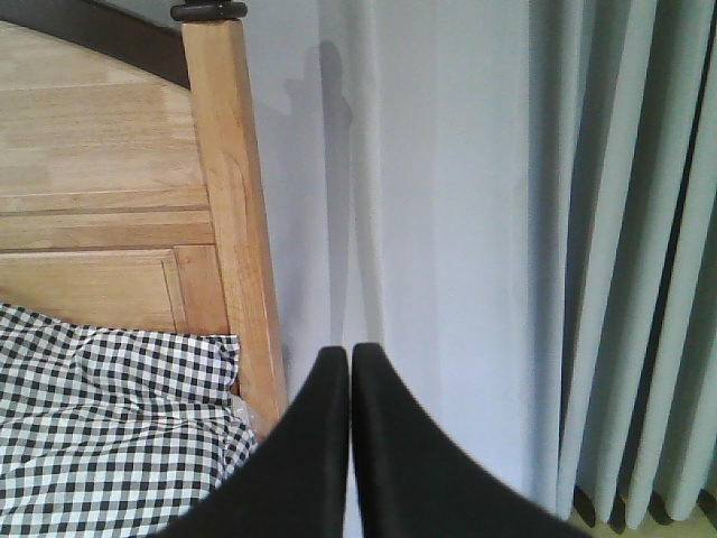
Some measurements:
the spot at column 167, row 522 camera range (m) = 0.607
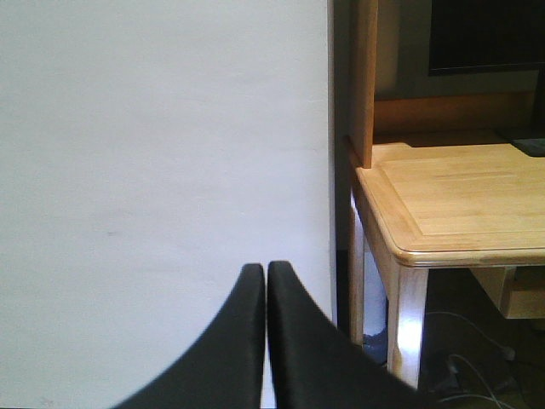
the spot at column 354, row 119 camera range (m) = 0.858
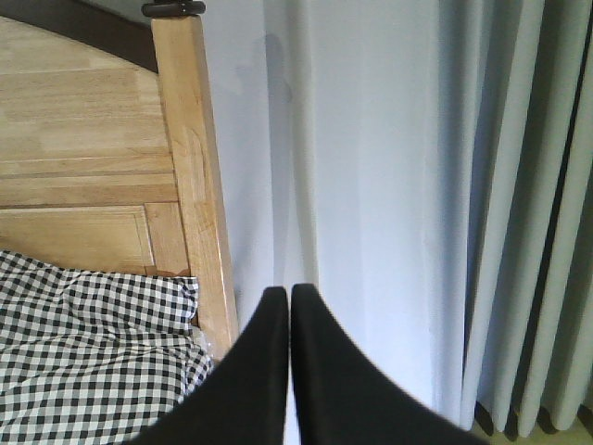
the spot at column 142, row 374 camera range (m) = 0.667
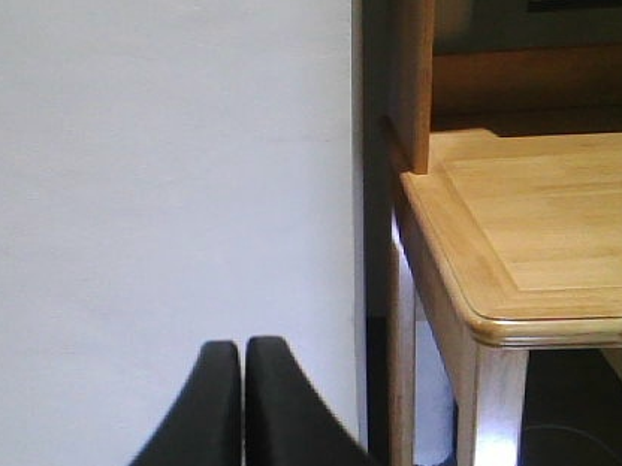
the spot at column 266, row 320 camera range (m) = 0.878
